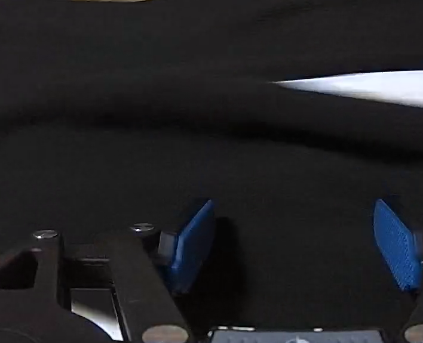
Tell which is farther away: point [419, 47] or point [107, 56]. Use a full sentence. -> Of the two, point [419, 47] and point [107, 56], the farther is point [107, 56].
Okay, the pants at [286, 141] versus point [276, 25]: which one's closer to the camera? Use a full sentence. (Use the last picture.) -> The pants at [286, 141] and point [276, 25] differ in depth, and the closer of them is the pants at [286, 141].
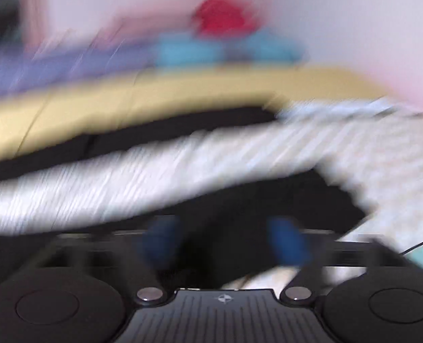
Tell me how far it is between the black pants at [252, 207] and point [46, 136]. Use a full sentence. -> From the black pants at [252, 207] to point [46, 136] it is 15.0 in.
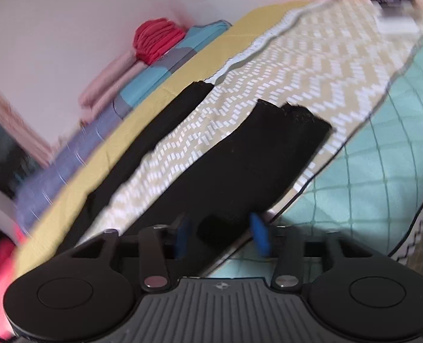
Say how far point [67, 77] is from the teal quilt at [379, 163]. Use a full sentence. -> The distance separating point [67, 77] and the teal quilt at [379, 163] is roughly 71.5 in.
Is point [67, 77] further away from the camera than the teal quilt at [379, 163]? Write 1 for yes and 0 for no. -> 1
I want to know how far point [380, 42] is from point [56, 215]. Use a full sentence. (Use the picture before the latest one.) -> The estimated distance from point [56, 215] to point [380, 42] is 35.8 in.
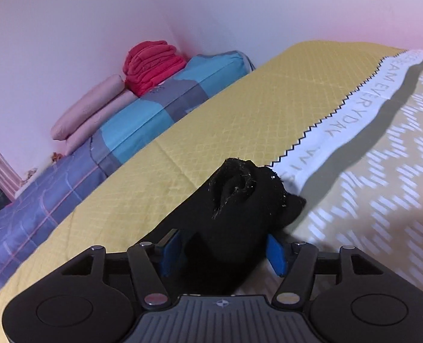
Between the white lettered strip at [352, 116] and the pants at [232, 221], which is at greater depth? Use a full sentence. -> Comparing how far the white lettered strip at [352, 116] and the pants at [232, 221] are from the camera, the farther is the white lettered strip.
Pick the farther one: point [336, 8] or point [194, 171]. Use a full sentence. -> Comparing point [194, 171] and point [336, 8], the more distant object is point [336, 8].
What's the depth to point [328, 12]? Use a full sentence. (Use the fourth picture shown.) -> Point [328, 12] lies at roughly 15.3 in from the camera.
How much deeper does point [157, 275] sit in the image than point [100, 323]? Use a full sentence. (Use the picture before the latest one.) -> From the viewpoint, point [157, 275] is farther than point [100, 323] by approximately 0.9 in.
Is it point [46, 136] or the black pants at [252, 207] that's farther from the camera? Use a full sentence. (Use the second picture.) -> Comparing the black pants at [252, 207] and point [46, 136], the more distant object is point [46, 136].
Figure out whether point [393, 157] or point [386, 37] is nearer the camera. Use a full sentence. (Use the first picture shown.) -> Measured from the camera, the closer of point [386, 37] and point [393, 157] is point [393, 157].
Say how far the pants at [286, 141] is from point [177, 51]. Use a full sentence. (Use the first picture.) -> The direct distance between the pants at [286, 141] and point [177, 51] works out to 5.5 in.
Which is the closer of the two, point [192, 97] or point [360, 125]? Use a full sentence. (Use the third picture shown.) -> Point [192, 97] and point [360, 125] differ in depth, and the closer of them is point [360, 125].
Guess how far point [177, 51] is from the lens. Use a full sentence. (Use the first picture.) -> Point [177, 51] sits 11.3 in from the camera.
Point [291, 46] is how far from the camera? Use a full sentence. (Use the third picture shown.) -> The range from the camera to point [291, 46] is 11.8 in.
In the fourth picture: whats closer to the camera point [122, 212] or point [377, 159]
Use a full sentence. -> Of point [122, 212] and point [377, 159], nearest the camera position is point [377, 159].
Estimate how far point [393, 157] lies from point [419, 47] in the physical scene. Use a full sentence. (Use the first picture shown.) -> A string stretched from point [419, 47] to point [393, 157] would measure 4.2 in.
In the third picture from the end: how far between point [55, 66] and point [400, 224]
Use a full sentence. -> The distance of point [55, 66] from point [400, 224] is about 50.3 in.
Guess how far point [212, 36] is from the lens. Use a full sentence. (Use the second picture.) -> Point [212, 36] sits 49.0 in from the camera.
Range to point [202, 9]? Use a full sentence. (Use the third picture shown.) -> The estimated depth of point [202, 9] from the camera is 41.0 in.
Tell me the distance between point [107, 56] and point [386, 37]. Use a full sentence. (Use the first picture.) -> Measured point to point, point [107, 56] and point [386, 37] are 7.4 in apart.
